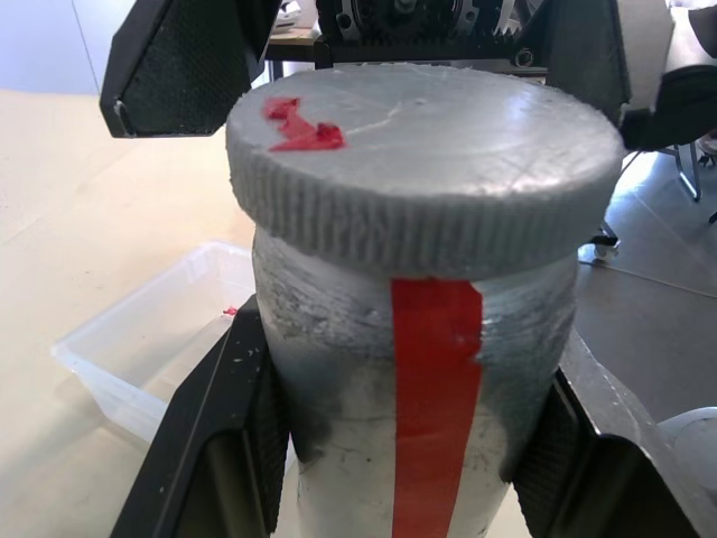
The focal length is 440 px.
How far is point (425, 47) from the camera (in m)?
0.119
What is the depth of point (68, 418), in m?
0.213
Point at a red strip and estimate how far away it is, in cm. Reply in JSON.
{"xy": [421, 498], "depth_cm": 6.7}
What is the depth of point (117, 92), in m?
0.064
